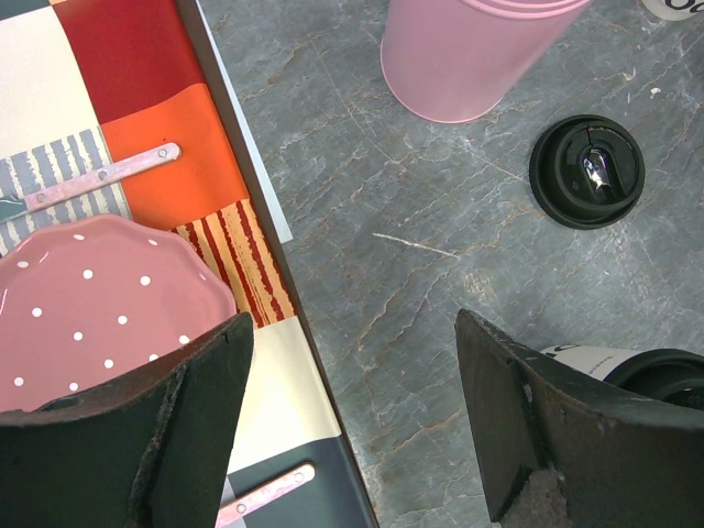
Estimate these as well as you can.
Width of the black lid seen at (587, 167) greater than 20 centimeters?
Answer: no
Range to the dotted pink plate seen at (103, 294), in cm? Tell me briefly.
Answer: The range from the camera to the dotted pink plate seen at (103, 294) is 30.7 centimeters.
